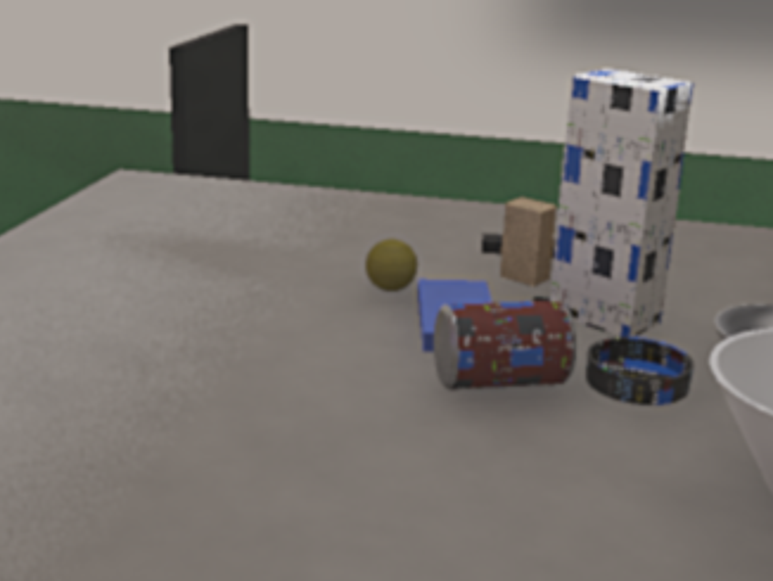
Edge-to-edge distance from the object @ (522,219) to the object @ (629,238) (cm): 6
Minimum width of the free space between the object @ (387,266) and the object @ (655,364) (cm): 23
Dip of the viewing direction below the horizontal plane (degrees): 21
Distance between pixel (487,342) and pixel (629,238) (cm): 22
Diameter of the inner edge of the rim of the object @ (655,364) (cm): 9
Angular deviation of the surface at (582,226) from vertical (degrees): 0
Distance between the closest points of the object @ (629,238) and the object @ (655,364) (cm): 5
